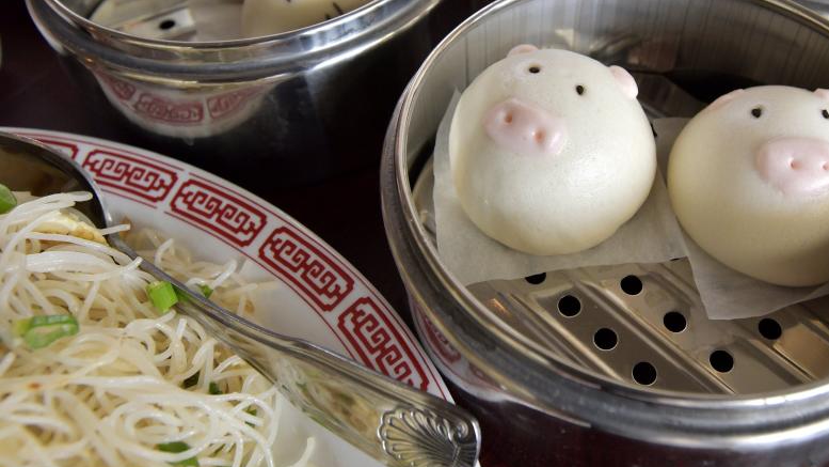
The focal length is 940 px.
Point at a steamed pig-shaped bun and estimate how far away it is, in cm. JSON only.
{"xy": [781, 186], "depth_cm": 27.5}
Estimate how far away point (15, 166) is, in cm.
30.1
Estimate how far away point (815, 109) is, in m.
0.288
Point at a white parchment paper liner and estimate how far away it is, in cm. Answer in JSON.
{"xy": [513, 264], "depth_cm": 29.8}
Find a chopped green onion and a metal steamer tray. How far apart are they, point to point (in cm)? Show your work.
Chopped green onion: pixel (45, 329), depth: about 24.4 cm
Metal steamer tray: pixel (673, 317), depth: about 29.5 cm
Gap in the image plane: about 17.2 cm
Depth gap = 29.5 - 24.4 = 5.1 cm
Distance = sqrt(gap in the image plane^2 + depth gap^2) = sqrt(17.2^2 + 5.1^2) = 17.9 cm
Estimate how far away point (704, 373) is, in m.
0.282
